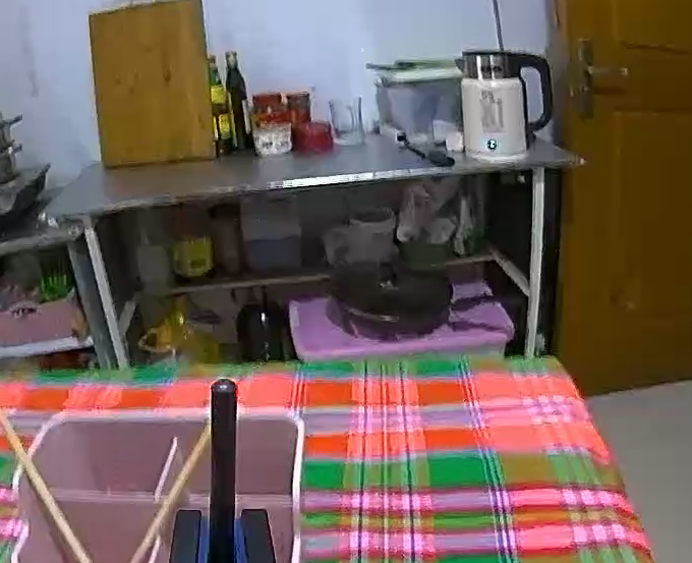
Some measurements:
Is it the case that the point at [434, 500] is closer to the camera than the point at [385, 55]? (yes/no)
=> yes
How far from the camera would you say the point at [107, 36] is, in m? Roughly is fine.
=> 1.5 metres
What depth would a depth sensor at the camera report for the point at [403, 92], in m? Roughly is fine.
=> 1.5 metres
Distance of the point at [660, 331] relative to the point at [107, 36], in m? Roughly is fine.
=> 1.8 metres
